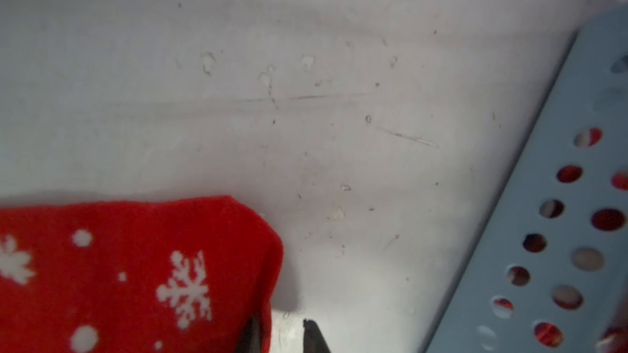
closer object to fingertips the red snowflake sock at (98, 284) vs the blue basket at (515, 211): The red snowflake sock
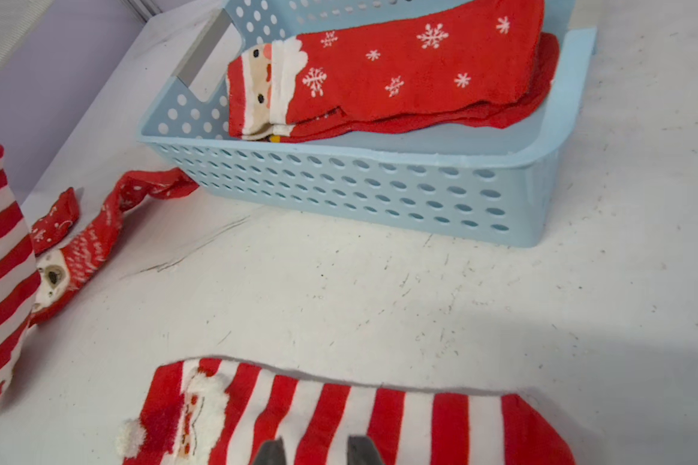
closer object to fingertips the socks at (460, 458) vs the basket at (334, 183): The socks
